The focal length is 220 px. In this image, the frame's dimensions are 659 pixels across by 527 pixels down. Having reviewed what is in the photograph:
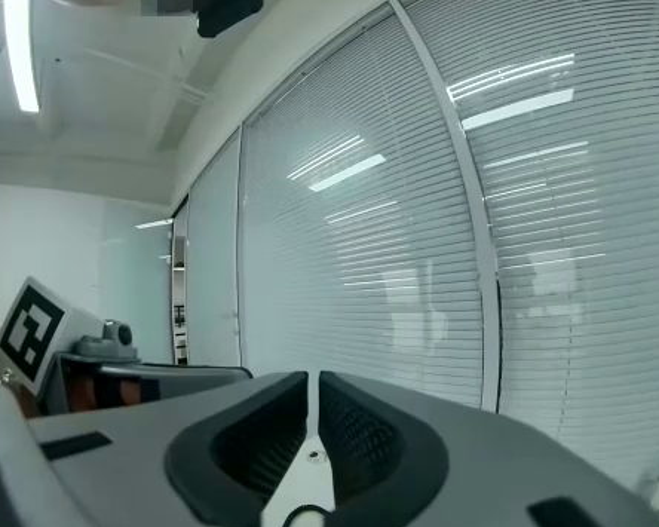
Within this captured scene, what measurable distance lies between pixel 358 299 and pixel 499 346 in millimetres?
391

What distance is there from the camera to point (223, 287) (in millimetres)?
1262

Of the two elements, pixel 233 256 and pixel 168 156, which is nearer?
pixel 233 256

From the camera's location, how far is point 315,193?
32.09 inches

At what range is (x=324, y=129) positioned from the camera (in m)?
0.809

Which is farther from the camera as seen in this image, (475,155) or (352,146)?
(352,146)

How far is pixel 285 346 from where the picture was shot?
0.865 meters

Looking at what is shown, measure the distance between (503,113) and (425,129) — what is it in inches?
8.43

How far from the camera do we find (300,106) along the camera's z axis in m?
0.923

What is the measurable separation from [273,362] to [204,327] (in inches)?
34.05

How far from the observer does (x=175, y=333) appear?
2449mm

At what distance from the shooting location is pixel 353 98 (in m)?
0.724

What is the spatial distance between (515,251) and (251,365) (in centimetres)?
113.3

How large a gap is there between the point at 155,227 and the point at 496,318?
134.56 inches

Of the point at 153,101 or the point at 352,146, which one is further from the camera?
the point at 153,101

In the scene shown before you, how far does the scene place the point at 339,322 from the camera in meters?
0.707

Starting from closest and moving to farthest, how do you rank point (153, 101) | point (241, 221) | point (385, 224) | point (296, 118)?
point (385, 224)
point (296, 118)
point (241, 221)
point (153, 101)

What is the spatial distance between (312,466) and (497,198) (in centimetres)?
87.7

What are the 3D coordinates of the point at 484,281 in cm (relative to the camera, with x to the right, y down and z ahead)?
(33.4, 3.7, 42.9)

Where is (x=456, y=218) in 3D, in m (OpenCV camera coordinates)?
(0.309, -0.109, 0.503)

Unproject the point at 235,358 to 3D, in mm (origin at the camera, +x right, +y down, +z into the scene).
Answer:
(-517, 524, 1119)

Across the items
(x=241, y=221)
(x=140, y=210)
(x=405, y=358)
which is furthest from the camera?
(x=140, y=210)

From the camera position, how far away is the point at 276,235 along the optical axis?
3.110 feet
